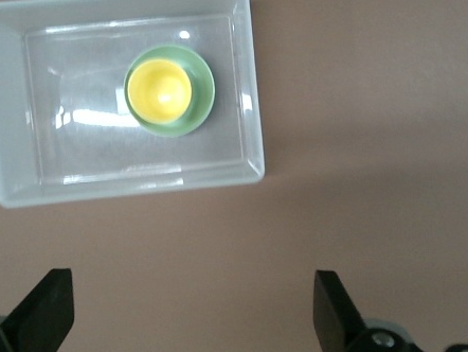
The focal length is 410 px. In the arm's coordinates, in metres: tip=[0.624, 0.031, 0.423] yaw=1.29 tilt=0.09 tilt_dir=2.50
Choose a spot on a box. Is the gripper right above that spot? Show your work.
Box: pixel (5, 116)
Going straight down, the gripper lands at: (203, 182)
Error right in the image: about -0.245 m
Error up in the image: about 0.097 m
Image right, in the arm's axes = (cos(yaw), sin(yaw)) = (cos(1.29), sin(1.29)) = (0.277, 0.961)
Image up, in the arm's axes = (-sin(yaw), cos(yaw)) = (-0.961, 0.277)
Move = error right * image right + error up * image up = -0.245 * (0.277, 0.961) + 0.097 * (-0.961, 0.277) = (-0.161, -0.209) m
Goal = tip + move = (0.624, 0.031) + (-0.161, -0.209) = (0.463, -0.178) m
Distance to move = sqrt((-0.161)^2 + (-0.209)^2) = 0.264 m
Lined up (within 0.02 m)? 0.264 >= 0.02, so no
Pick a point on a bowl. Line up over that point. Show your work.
Bowl: pixel (200, 93)
Going straight down, the gripper lands at: (203, 182)
Error right in the image: about 0.000 m
Error up in the image: about 0.121 m
Image right, in the arm's axes = (cos(yaw), sin(yaw)) = (cos(1.29), sin(1.29)) = (0.277, 0.961)
Image up, in the arm's axes = (-sin(yaw), cos(yaw)) = (-0.961, 0.277)
Move = error right * image right + error up * image up = 0.000 * (0.277, 0.961) + 0.121 * (-0.961, 0.277) = (-0.116, 0.034) m
Goal = tip + move = (0.624, 0.031) + (-0.116, 0.034) = (0.508, 0.065) m
Distance to move = sqrt((-0.116)^2 + 0.034^2) = 0.121 m
Already lined up (within 0.02 m)? 0.121 >= 0.02, so no
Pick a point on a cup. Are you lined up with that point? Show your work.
Cup: pixel (160, 89)
Going straight down, the gripper lands at: (203, 182)
Error right in the image: about -0.049 m
Error up in the image: about 0.123 m
Image right, in the arm's axes = (cos(yaw), sin(yaw)) = (cos(1.29), sin(1.29)) = (0.277, 0.961)
Image up, in the arm's axes = (-sin(yaw), cos(yaw)) = (-0.961, 0.277)
Move = error right * image right + error up * image up = -0.049 * (0.277, 0.961) + 0.123 * (-0.961, 0.277) = (-0.132, -0.013) m
Goal = tip + move = (0.624, 0.031) + (-0.132, -0.013) = (0.492, 0.018) m
Distance to move = sqrt((-0.132)^2 + (-0.013)^2) = 0.133 m
Lined up (within 0.02 m)? 0.133 >= 0.02, so no
